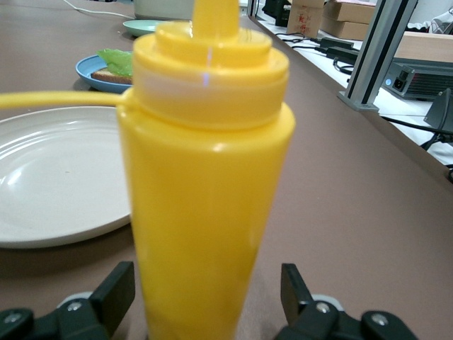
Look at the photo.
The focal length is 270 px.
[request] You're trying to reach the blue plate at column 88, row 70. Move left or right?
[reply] Pretty sure it's left.
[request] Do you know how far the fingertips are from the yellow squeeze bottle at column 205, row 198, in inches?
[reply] It measures 4.5 in.
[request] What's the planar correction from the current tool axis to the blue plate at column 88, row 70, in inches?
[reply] It's 8.4 in left and 7.5 in up in the gripper's frame.
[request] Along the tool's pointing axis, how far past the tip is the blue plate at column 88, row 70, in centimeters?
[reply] Close to 30.6 cm.
